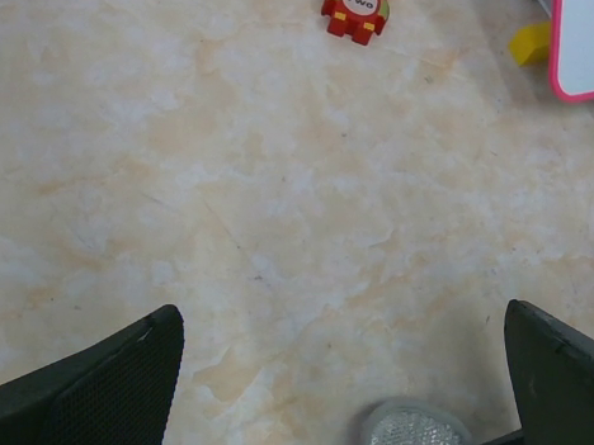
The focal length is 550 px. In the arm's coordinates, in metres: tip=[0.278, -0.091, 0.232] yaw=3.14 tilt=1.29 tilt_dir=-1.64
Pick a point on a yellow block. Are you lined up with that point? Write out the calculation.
Yellow block: pixel (531, 42)
Going straight down, the gripper lands at: (261, 410)
Error right in the picture ~ 0.215 m
Error up in the picture ~ 0.317 m
Picture right, in the arm's axes = (cos(yaw), sin(yaw)) = (cos(3.14), sin(3.14)) = (-1.000, 0.002)
Picture up, in the arm's axes = (-sin(yaw), cos(yaw)) = (-0.002, -1.000)
Move = error right * picture right + error up * picture up = 0.215 * (-1.000, 0.002) + 0.317 * (-0.002, -1.000) = (-0.216, -0.317) m
Target = tip + move = (0.278, -0.091) + (-0.216, -0.317) = (0.062, -0.408) m
Length of the move = sqrt((-0.216)**2 + (-0.317)**2) = 0.384 m
Lined up (within 0.02 m)? 0.384 >= 0.02, so no
